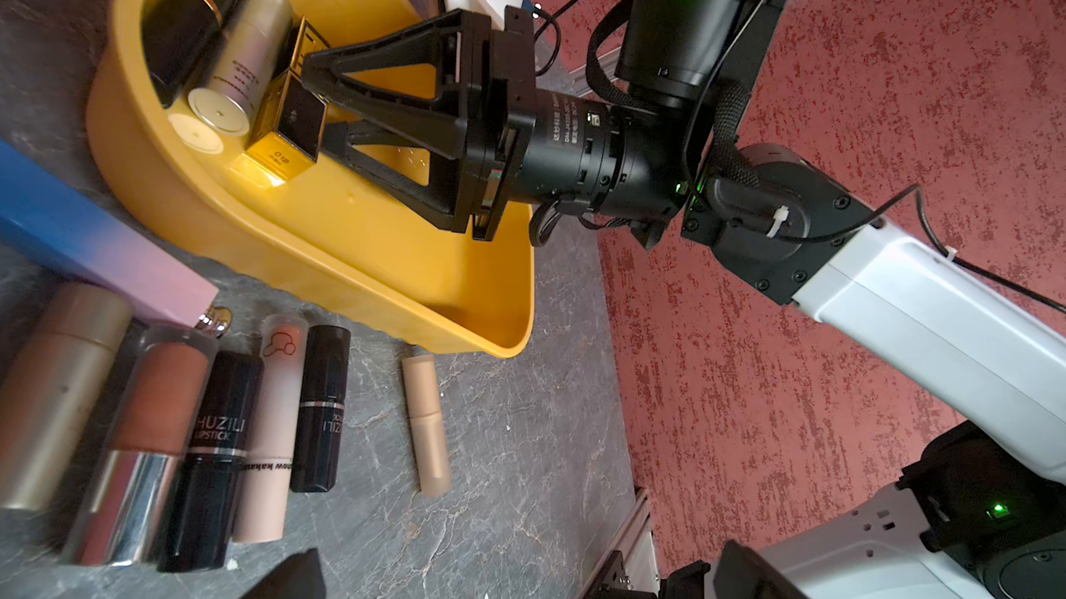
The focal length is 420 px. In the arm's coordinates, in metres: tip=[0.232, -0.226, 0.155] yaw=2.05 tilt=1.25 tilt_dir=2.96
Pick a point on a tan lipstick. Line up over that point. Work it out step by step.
Tan lipstick: pixel (425, 423)
Going straight down, the gripper lands at: (212, 549)
Offset right in the picture ≈ 0.111 m
Offset up in the picture ≈ 0.061 m
Picture right, in the arm's axes = (cos(yaw), sin(yaw)) = (cos(2.05), sin(2.05)) = (-0.461, 0.887)
Picture up, in the arm's axes = (-sin(yaw), cos(yaw)) = (-0.887, -0.461)
Move = offset right × picture right + offset up × picture up = 0.111 × (-0.461, 0.887) + 0.061 × (-0.887, -0.461) = (-0.105, 0.070) m
Goal = tip + move = (0.232, -0.226) + (-0.105, 0.070) = (0.127, -0.156) m
Length of the move = √((-0.105)² + 0.070²) = 0.126 m
Already lined up (within 0.02 m)? 0.126 ≥ 0.02, so no
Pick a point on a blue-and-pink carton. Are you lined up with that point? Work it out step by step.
Blue-and-pink carton: pixel (59, 224)
Going straight down, the gripper lands at: (212, 549)
Offset right in the picture ≈ -0.067 m
Offset up in the picture ≈ 0.090 m
Picture right, in the arm's axes = (cos(yaw), sin(yaw)) = (cos(2.05), sin(2.05)) = (-0.461, 0.887)
Picture up, in the arm's axes = (-sin(yaw), cos(yaw)) = (-0.887, -0.461)
Move = offset right × picture right + offset up × picture up = -0.067 × (-0.461, 0.887) + 0.090 × (-0.887, -0.461) = (-0.049, -0.101) m
Goal = tip + move = (0.232, -0.226) + (-0.049, -0.101) = (0.183, -0.327) m
Length of the move = √((-0.049)² + (-0.101)²) = 0.112 m
Lined up (within 0.02 m)? 0.112 ≥ 0.02, so no
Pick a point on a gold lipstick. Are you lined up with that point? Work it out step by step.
Gold lipstick: pixel (282, 151)
Going straight down, the gripper lands at: (212, 549)
Offset right in the picture ≈ -0.012 m (measured in the arm's xy plane; from this camera angle, the point appears right of the landing spot)
Offset up in the picture ≈ 0.164 m
Picture right, in the arm's axes = (cos(yaw), sin(yaw)) = (cos(2.05), sin(2.05)) = (-0.461, 0.887)
Picture up, in the arm's axes = (-sin(yaw), cos(yaw)) = (-0.887, -0.461)
Move = offset right × picture right + offset up × picture up = -0.012 × (-0.461, 0.887) + 0.164 × (-0.887, -0.461) = (-0.140, -0.086) m
Goal = tip + move = (0.232, -0.226) + (-0.140, -0.086) = (0.092, -0.312) m
Length of the move = √((-0.140)² + (-0.086)²) = 0.164 m
Lined up (within 0.02 m)? 0.164 ≥ 0.02, so no
